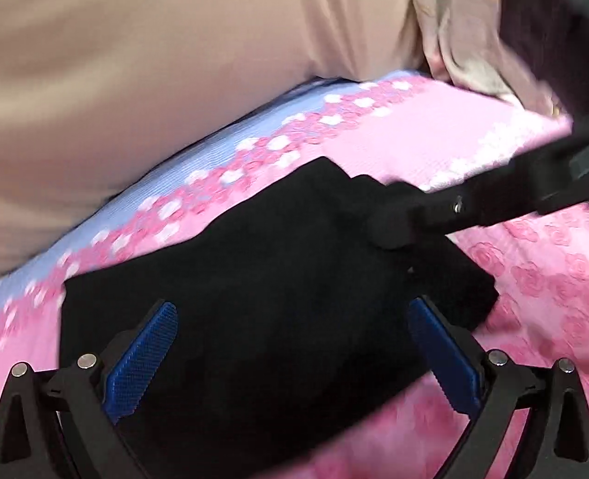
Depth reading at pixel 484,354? approximately 6.9 cm
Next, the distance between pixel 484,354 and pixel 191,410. approximately 17.0 cm
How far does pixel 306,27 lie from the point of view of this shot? approximately 38.9 cm
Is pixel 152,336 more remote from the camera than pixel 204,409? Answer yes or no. no
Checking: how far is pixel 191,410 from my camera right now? approximately 15.5 cm
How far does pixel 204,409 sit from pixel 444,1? approximately 67.9 cm
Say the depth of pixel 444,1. approximately 33.8 cm
